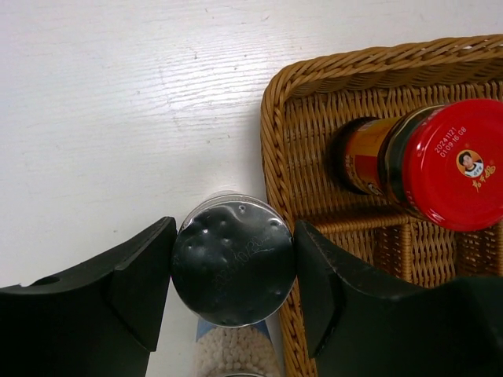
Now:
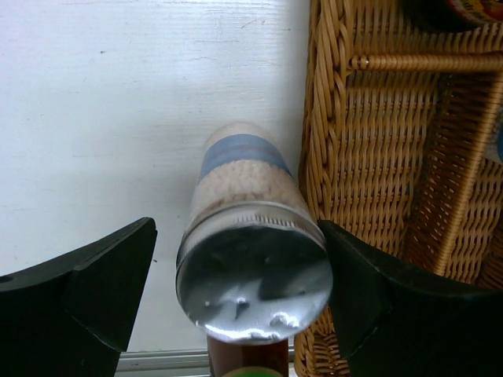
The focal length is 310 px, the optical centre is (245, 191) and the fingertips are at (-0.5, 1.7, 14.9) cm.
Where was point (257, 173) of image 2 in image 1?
[242, 340]
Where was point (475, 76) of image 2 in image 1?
[390, 229]
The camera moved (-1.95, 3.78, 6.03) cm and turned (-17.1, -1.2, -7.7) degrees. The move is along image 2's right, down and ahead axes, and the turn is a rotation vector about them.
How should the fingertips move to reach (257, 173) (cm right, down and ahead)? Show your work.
Match in image 1: (242, 340)
Lens distortion: small
Corrected for the turn = (242, 340) rotated by (17.1, 1.2, 7.7) degrees = (236, 237)
Parallax in y = 237 - 173 = 64 px
Pixels from centre = 237 - 191 = 46 px
Depth = (focal length × move down - pixels from centre × move ahead) / parallax = (310 × 3.78 - 46 × 6.03) / 64 = (1171.8 - 277.38) / 64 = 894.42 / 64 = 14.0 cm
Right of the camera = (x - centre x) × depth / focal length = (257 - 245) × 14.0 / 310 = 0.5 cm
Down from the camera = (y - centre y) × depth / focal length = (173 - 191) × 14.0 / 310 = -0.8 cm
Offset = (right, down, depth) - fingertips = (0.5, -0.8, 14.0) - (-0.5, 1.7, 14.9) = (1.0, -2.5, -0.9) cm
Would the fingertips close on that exact spot? no
